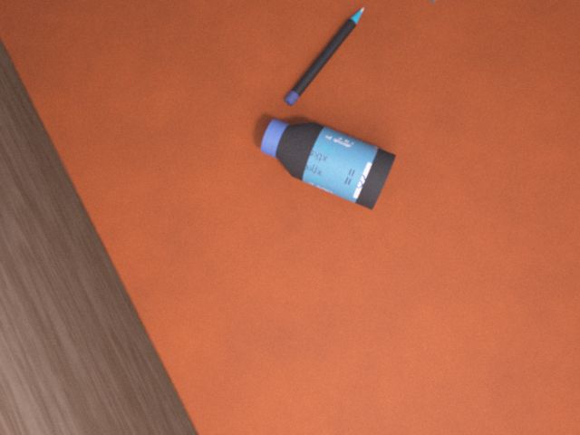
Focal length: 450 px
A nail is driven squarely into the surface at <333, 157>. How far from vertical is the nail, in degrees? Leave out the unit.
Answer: 6
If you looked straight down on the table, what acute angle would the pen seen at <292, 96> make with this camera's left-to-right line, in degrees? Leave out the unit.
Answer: 52
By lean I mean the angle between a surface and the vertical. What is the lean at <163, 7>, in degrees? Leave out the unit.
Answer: 90
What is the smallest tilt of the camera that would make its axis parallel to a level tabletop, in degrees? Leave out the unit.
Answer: 81
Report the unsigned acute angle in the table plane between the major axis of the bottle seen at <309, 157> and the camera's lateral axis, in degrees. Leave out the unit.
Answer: 24
